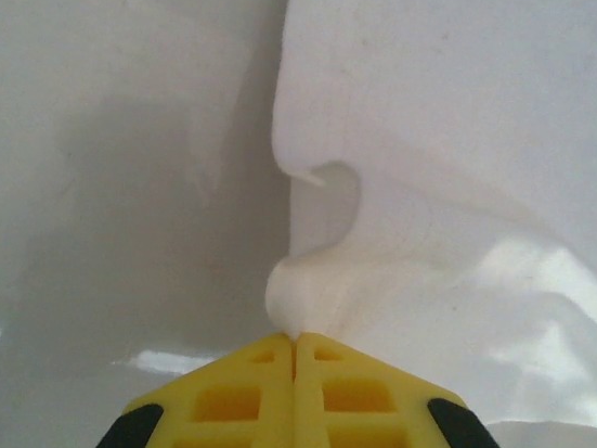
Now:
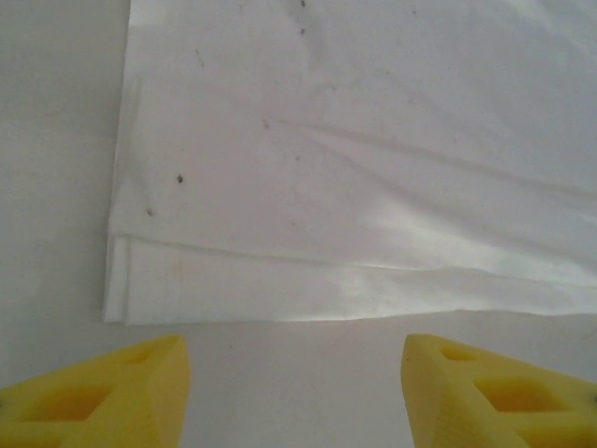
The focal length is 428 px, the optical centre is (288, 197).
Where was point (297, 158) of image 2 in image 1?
out of view
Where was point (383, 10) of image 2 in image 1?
out of view
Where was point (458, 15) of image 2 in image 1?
out of view
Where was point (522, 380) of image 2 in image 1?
on the gripper
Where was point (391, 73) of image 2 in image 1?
out of view
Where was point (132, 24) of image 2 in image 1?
out of view
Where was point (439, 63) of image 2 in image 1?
out of view
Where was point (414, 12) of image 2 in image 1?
out of view
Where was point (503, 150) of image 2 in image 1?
out of view
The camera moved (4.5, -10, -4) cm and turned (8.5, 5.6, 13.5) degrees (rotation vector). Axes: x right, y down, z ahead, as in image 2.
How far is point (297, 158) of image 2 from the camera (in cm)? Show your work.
In image 1: out of view, so can't triangulate
Depth ≈ 20.7 cm
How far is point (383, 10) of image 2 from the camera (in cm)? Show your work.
In image 1: out of view, so can't triangulate
Depth ≈ 24.1 cm
